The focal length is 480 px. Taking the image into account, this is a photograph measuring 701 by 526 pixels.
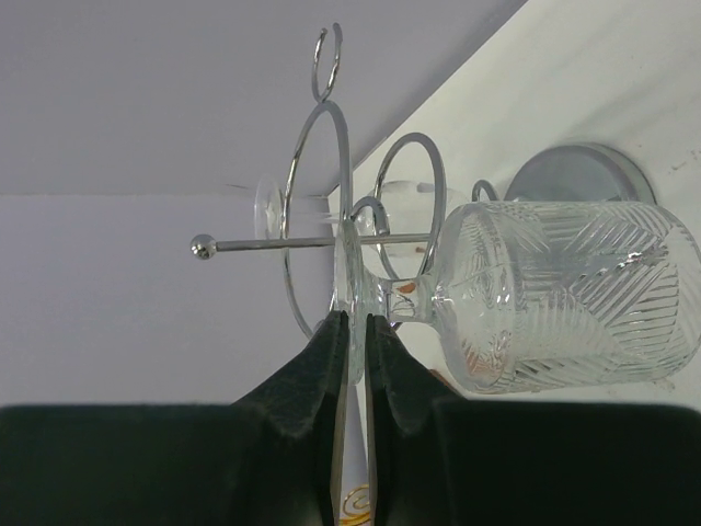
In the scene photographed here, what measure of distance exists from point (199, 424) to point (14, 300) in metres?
0.748

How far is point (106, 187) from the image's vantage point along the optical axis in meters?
0.705

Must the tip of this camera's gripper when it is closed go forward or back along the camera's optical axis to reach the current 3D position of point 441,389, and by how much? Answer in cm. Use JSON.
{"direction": "back", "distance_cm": 6.4}

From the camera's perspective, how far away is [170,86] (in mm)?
506

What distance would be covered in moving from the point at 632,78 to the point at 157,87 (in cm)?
44.5

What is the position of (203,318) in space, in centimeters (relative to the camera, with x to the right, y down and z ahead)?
(-22.6, 8.5, 73.9)

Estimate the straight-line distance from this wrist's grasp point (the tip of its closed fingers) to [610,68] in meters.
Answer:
0.341

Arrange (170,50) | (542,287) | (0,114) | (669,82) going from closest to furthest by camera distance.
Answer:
(542,287), (669,82), (170,50), (0,114)

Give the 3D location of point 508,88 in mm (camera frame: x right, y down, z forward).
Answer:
(157, -173, 464)

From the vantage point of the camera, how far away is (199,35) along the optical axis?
43.9 centimetres

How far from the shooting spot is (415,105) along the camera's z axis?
2.002 ft

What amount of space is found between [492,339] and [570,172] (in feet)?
0.959

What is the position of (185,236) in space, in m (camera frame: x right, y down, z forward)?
(-0.260, -0.043, 0.760)

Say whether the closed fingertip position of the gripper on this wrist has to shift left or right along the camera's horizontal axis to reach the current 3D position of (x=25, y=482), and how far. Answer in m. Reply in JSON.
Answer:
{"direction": "left", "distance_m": 0.023}

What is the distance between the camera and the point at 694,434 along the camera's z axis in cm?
3.2

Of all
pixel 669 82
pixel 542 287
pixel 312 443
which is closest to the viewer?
pixel 312 443

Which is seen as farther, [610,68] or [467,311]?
[610,68]

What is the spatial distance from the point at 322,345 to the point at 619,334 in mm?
96

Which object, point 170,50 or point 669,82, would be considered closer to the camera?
point 669,82

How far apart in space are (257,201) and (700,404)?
13.74 inches

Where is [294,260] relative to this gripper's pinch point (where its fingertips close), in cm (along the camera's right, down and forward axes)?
(-9.9, -2.3, 68.4)

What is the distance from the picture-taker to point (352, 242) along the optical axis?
15.1 cm

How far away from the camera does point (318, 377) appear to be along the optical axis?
0.301 ft

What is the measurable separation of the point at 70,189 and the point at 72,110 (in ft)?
0.699

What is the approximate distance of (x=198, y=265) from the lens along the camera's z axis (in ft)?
2.483

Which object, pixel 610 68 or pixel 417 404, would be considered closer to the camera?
pixel 417 404

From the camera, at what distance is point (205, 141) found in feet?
2.064
